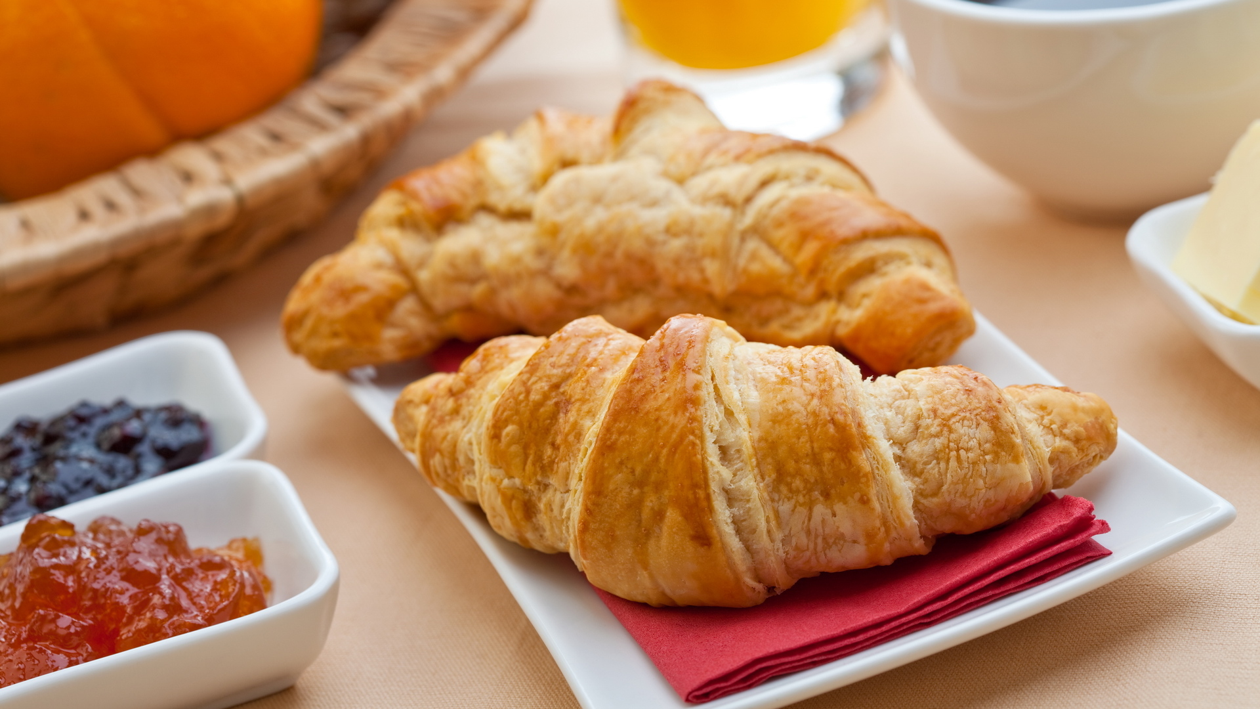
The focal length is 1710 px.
Longest side of the golden brown croissant at (732, 457) — how long? Give it in inches. Tell me briefly.
Answer:
Estimated 5.3 in.
In this picture, how far from the camera is the red paper napkin at (847, 598)? Give it in inches. Tell me briefly.
Answer:
It's about 12.8 in away.
